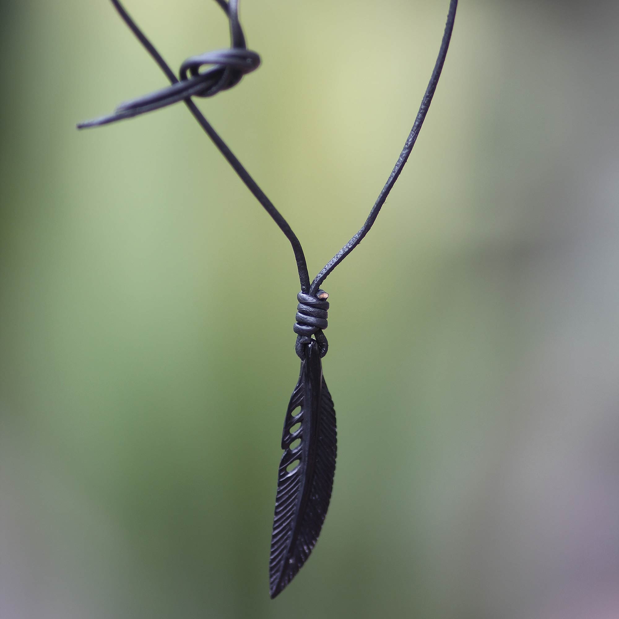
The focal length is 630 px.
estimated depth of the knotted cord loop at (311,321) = 11.8 cm
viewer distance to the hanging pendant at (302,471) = 12.7 cm
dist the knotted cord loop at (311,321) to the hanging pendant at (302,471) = 3.2 cm
